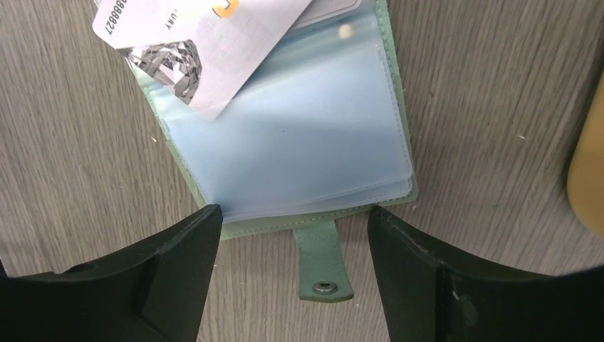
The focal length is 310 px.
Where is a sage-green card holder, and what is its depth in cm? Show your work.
Location: (298, 159)
Endpoints: (265, 59), (336, 301)
Apparent span = sqrt((336 - 265)**2 + (301 - 59)**2) = 252 px
Real span ~ 9.9 cm
Distance from the camera = focal length * real span / apparent span = 310 * 9.9 / 252 = 12.2 cm
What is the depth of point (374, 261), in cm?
13.7
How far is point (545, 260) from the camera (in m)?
0.154
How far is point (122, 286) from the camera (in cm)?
6.7
